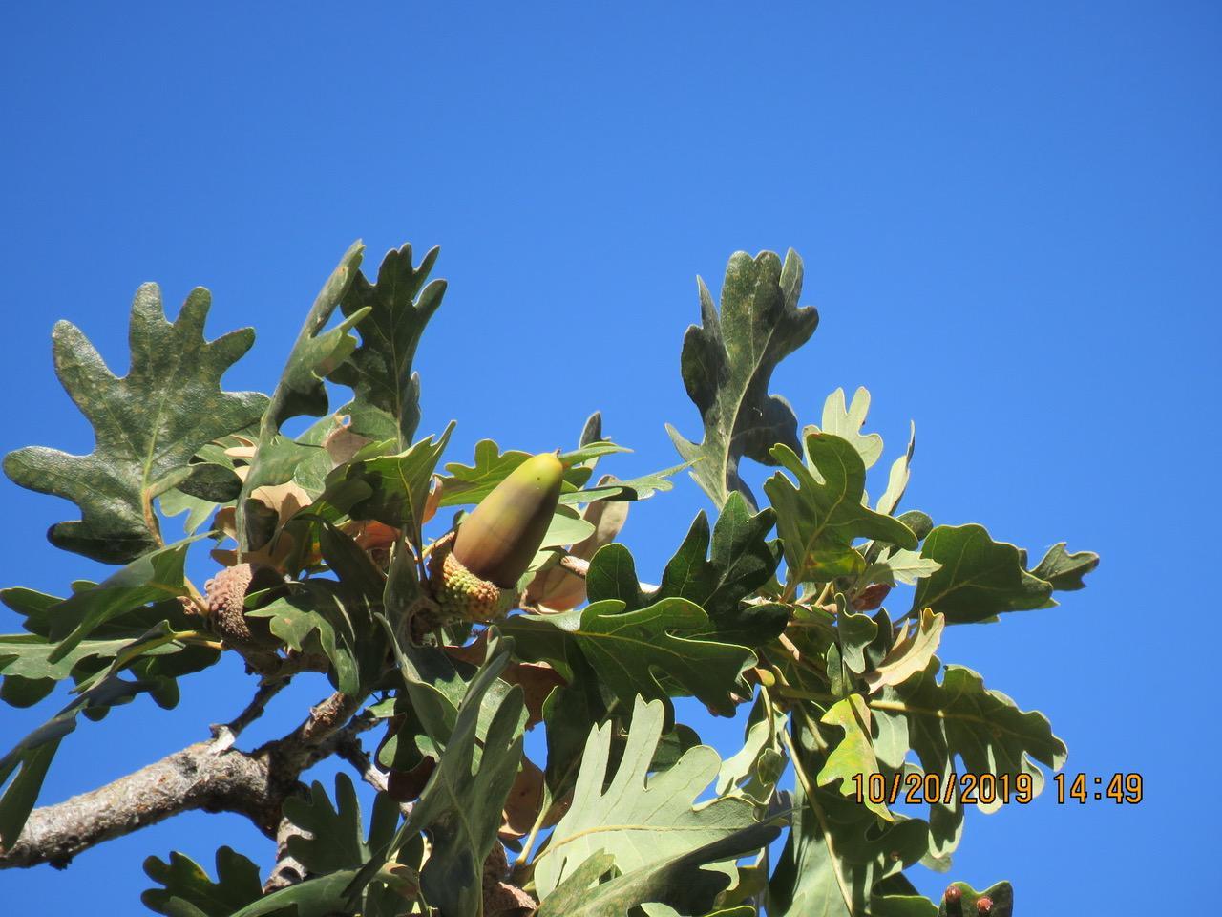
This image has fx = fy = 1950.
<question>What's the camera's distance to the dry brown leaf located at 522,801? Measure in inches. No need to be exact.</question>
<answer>15 inches.</answer>
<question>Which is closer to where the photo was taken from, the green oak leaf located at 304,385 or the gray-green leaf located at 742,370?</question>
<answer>The green oak leaf.</answer>
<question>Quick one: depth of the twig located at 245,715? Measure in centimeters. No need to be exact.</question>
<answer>41 centimeters.</answer>
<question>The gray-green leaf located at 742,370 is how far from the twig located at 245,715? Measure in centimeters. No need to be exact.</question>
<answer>13 centimeters.</answer>
